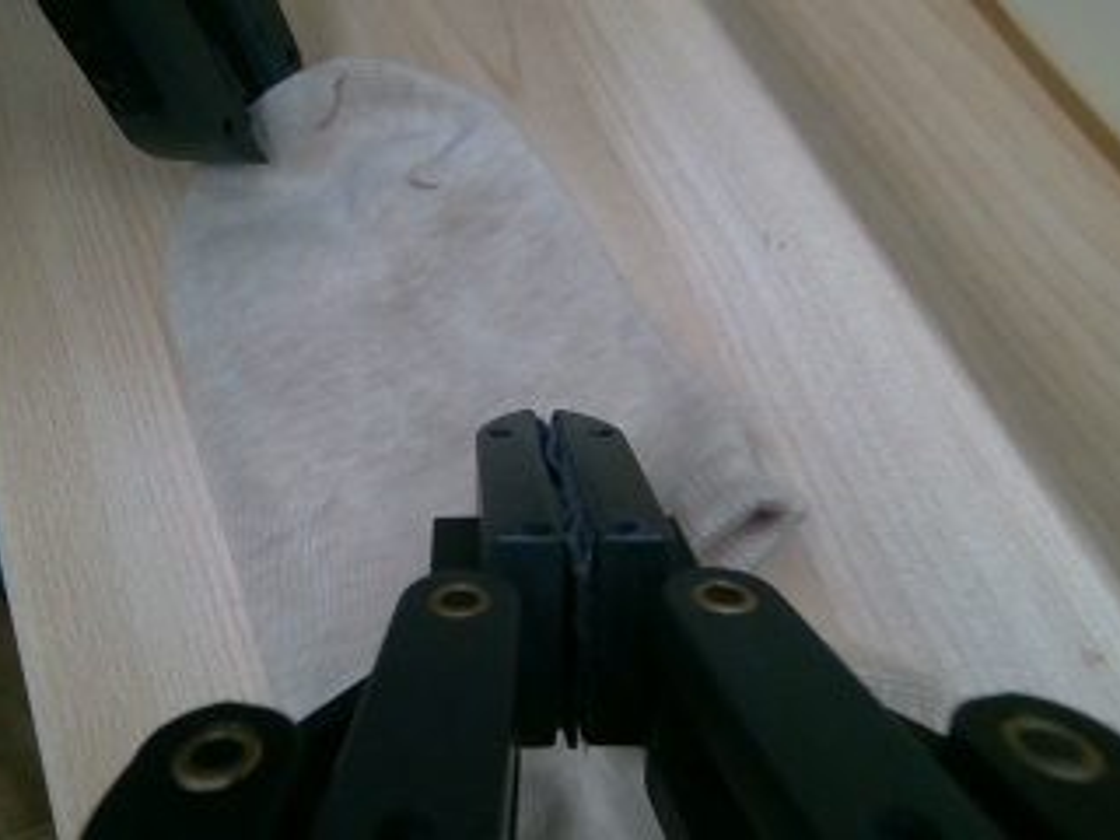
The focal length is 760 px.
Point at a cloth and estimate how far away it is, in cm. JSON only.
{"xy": [400, 299], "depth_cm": 13.4}
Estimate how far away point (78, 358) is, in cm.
14.9
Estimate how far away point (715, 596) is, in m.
0.065
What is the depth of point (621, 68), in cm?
15.5
